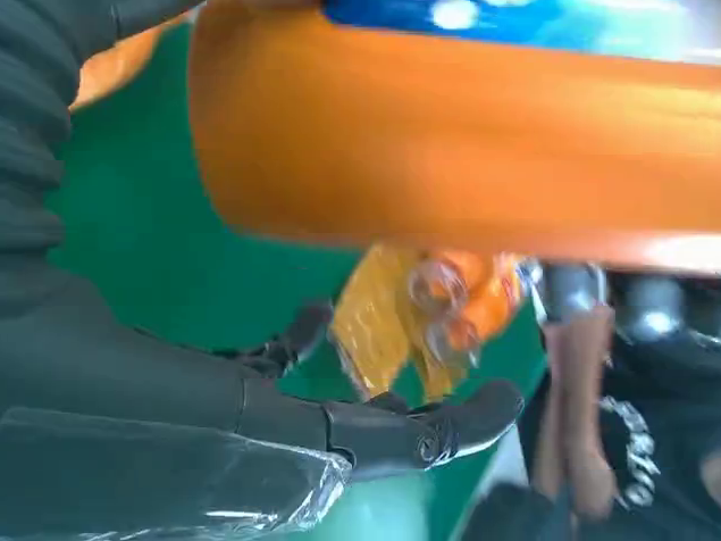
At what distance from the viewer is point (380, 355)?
1.569 ft

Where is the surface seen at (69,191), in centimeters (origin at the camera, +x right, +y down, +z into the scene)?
(-16.7, -4.6, 29.5)

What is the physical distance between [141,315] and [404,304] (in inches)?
9.86

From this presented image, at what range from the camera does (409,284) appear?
49.2cm

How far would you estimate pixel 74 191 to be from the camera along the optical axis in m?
0.297

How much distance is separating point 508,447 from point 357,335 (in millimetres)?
503

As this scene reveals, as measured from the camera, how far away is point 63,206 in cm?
29.3

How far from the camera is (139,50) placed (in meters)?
0.246

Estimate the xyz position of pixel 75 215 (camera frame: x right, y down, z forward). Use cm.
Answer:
(-16.6, -3.2, 29.8)

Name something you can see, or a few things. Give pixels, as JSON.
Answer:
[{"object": "bottle", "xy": [553, 144]}]

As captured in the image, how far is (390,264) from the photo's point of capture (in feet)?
1.592

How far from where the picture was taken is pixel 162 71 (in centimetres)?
33.0

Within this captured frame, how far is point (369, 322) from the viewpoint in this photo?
18.43 inches
